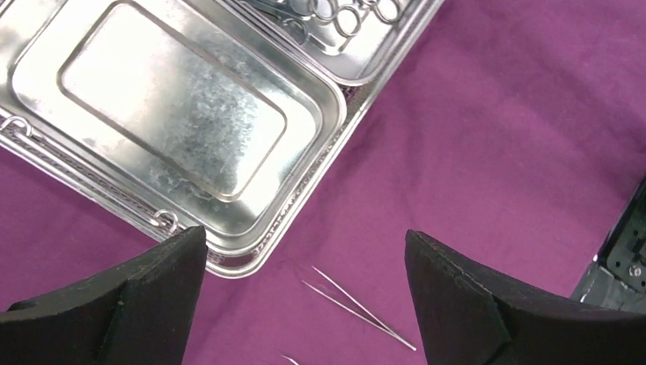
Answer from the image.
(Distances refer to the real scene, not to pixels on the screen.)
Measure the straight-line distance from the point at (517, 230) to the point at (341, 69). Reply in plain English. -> Measured in 3D, the distance from the point at (517, 230) to the point at (341, 69) is 24.1 centimetres.
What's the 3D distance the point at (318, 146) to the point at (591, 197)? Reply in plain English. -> The real-world distance between the point at (318, 146) and the point at (591, 197) is approximately 30.9 centimetres.
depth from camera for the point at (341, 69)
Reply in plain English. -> Judging by eye, the point at (341, 69) is 34.8 centimetres from the camera.
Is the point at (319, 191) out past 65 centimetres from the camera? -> Nope
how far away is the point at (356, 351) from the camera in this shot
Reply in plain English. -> The scene depth at the point at (356, 351) is 35.4 centimetres.
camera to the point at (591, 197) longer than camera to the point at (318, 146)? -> Yep
